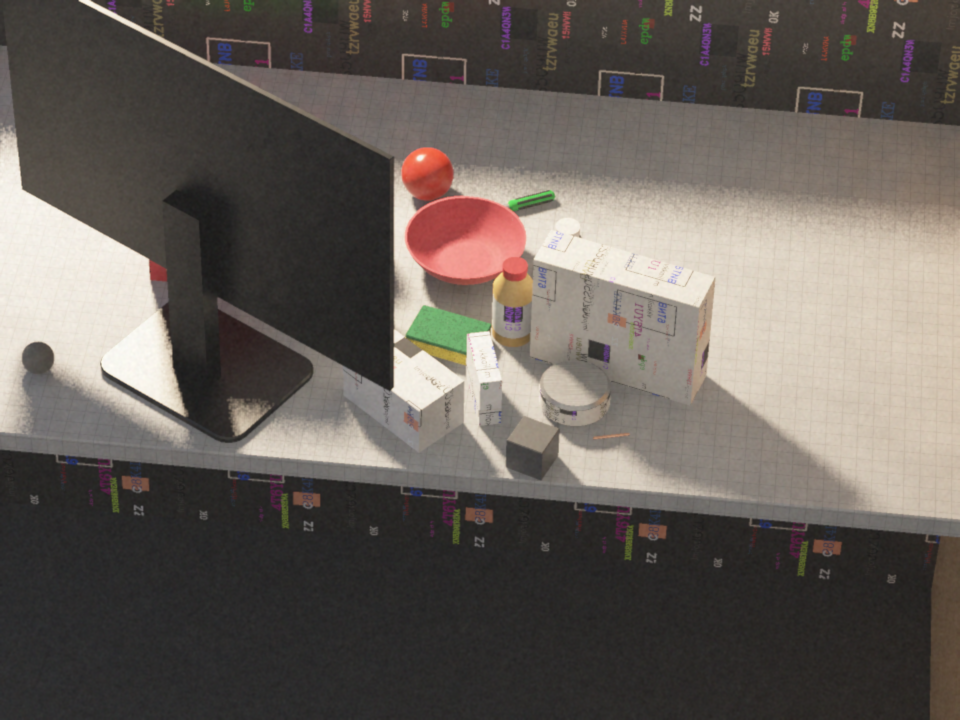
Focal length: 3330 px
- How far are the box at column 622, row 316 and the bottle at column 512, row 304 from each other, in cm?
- Around 15 cm
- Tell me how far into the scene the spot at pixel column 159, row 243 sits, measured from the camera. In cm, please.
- Around 392 cm
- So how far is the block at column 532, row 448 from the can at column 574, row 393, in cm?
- Around 12 cm
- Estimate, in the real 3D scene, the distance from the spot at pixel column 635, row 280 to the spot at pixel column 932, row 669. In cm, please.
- Around 119 cm
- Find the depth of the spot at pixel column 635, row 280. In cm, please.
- Around 391 cm
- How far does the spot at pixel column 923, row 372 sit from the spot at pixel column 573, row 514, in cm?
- Around 103 cm
